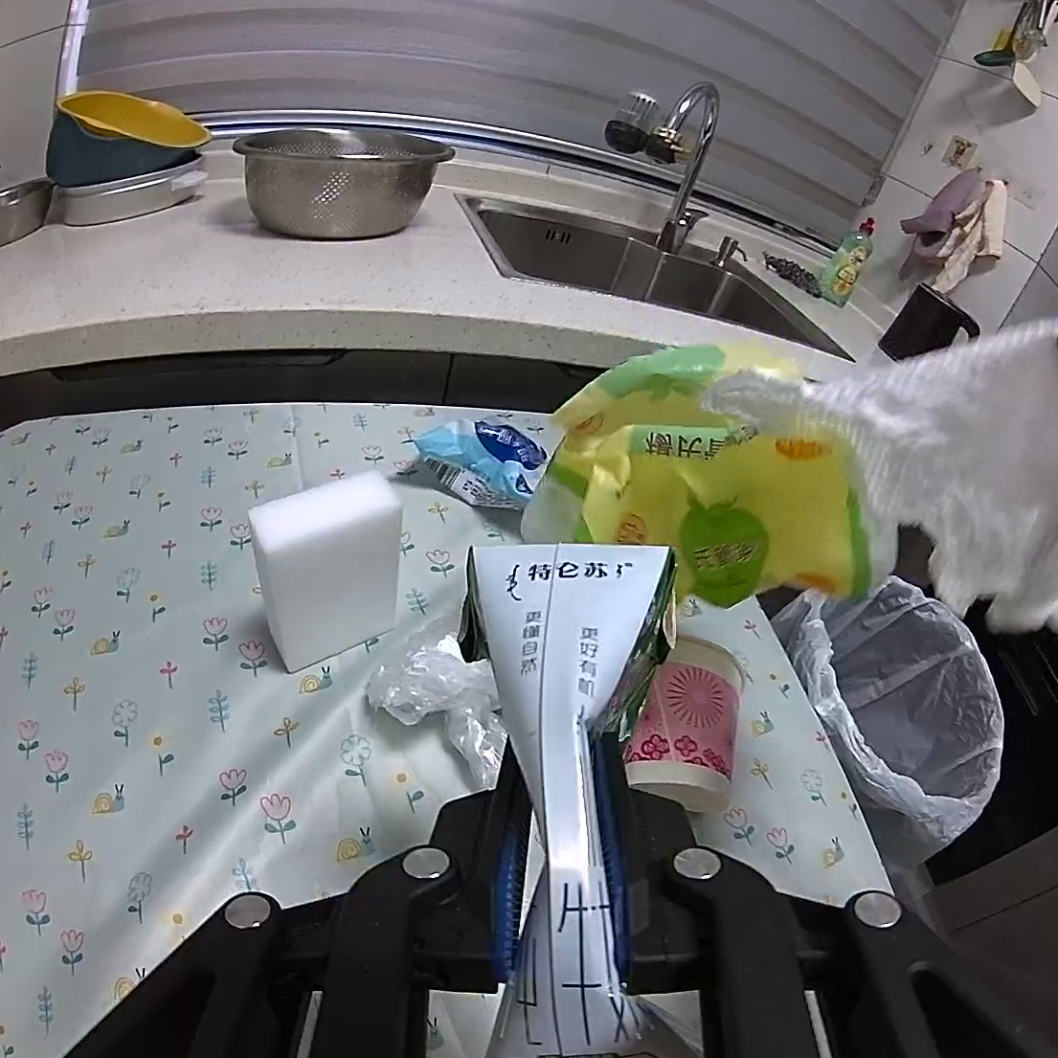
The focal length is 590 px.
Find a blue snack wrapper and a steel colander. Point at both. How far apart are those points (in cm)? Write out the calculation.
Blue snack wrapper: pixel (487, 461), depth ≈ 40.3 cm
Steel colander: pixel (317, 180), depth ≈ 47.8 cm
Gap across the image ≈ 41.2 cm
Depth gap = 47.8 − 40.3 = 7.5 cm
Straight-line distance = √(gap across the image² + depth gap²) = √(41.2² + 7.5²) = 41.9 cm
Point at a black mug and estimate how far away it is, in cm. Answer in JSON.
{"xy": [929, 323], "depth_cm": 85.1}
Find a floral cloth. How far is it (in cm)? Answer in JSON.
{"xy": [88, 751], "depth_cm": 22.9}
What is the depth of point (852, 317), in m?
1.053
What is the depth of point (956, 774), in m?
0.447
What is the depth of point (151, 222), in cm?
51.4
